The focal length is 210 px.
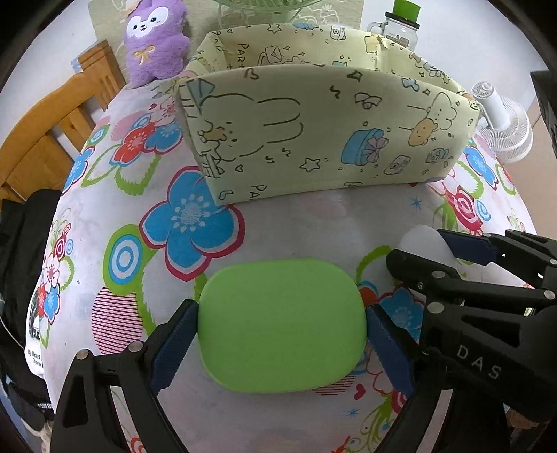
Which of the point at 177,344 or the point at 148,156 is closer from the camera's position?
the point at 177,344

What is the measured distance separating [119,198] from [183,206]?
0.259 feet

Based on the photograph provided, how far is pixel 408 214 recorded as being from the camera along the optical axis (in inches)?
5.98

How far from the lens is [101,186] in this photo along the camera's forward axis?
6.45 inches

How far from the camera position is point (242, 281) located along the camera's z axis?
112 millimetres

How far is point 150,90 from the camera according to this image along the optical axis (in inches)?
9.81

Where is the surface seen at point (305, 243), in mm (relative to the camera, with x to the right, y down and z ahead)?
(16, 0, 141)

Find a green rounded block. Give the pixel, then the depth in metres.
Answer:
(282, 328), 0.101 metres

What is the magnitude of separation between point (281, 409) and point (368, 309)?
0.080 meters

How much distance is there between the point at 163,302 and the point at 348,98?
15.9cm

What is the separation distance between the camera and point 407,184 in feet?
0.538

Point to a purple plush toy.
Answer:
(153, 38)

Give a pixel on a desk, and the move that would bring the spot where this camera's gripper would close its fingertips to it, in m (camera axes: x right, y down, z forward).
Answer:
[104,194], offset (-0.180, -0.084, 0.029)

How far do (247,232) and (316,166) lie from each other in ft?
0.206

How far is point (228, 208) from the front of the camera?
0.151 metres

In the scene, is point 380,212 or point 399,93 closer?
point 399,93

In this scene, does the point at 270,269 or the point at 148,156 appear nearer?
the point at 270,269

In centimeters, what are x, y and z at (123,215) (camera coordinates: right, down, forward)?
(-13.7, -2.4, 15.0)

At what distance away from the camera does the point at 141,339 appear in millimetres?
113

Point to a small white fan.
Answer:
(501,122)

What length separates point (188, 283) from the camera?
13.0cm
